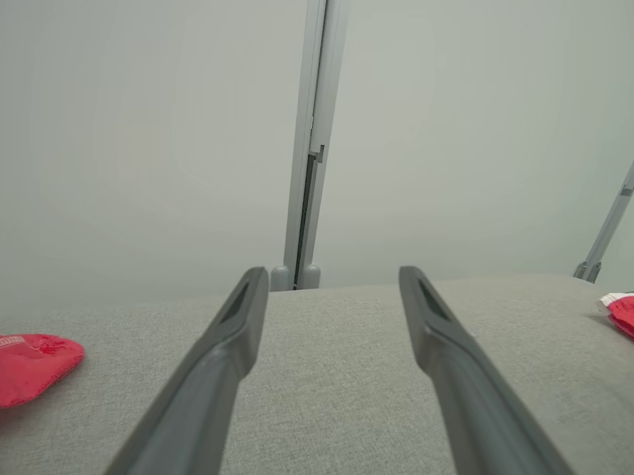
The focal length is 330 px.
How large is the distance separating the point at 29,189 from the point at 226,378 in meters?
0.631

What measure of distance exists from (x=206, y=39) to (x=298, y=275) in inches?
18.60

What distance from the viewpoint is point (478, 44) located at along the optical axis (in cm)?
65.3

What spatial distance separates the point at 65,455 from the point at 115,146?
1.566 feet

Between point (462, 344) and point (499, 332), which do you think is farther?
point (499, 332)

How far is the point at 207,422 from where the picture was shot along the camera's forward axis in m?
0.062

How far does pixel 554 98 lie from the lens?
749mm

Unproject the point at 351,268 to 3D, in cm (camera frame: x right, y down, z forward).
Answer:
(8.4, 7.5, 78.2)

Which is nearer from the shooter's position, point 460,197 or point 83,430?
point 83,430

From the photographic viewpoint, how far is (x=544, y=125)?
77.4 centimetres

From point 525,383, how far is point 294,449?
21.7 cm

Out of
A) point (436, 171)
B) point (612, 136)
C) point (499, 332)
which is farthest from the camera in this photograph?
point (612, 136)

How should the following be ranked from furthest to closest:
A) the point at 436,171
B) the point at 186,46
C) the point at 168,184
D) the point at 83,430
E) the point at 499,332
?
the point at 436,171
the point at 168,184
the point at 186,46
the point at 499,332
the point at 83,430

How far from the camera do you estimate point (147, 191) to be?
22.95 inches

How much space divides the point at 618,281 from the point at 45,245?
169.8 centimetres

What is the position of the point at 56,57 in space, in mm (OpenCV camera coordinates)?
(-361, -250, 478)

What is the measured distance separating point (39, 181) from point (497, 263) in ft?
3.399

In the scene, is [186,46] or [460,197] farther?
[460,197]

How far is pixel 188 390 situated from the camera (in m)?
0.066

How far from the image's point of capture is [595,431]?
0.230 m

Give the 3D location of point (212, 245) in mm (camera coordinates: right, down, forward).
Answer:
(-200, 17, 656)

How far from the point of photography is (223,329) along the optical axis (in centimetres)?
8.1

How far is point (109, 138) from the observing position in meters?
0.536
